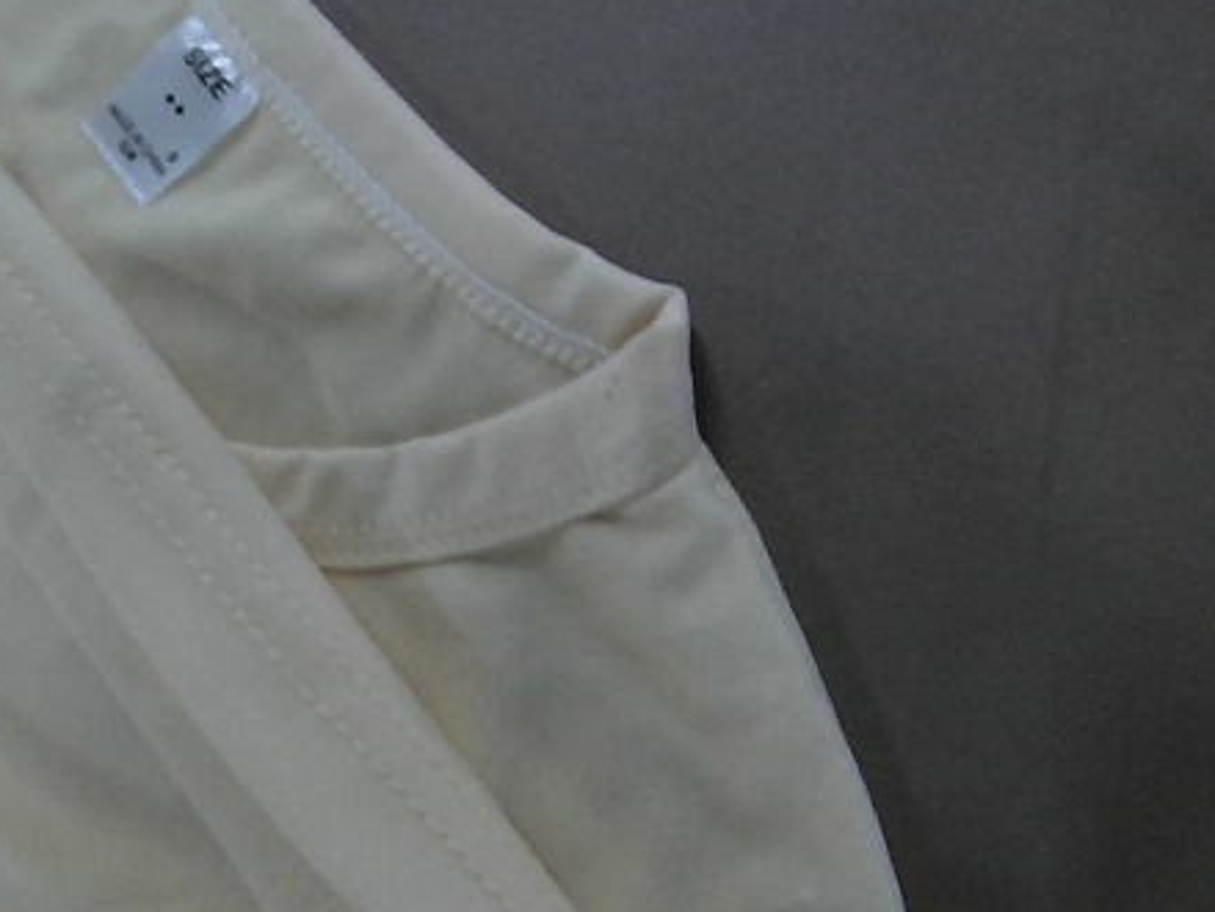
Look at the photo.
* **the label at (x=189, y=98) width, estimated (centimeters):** 2.5
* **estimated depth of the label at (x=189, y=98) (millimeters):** 201
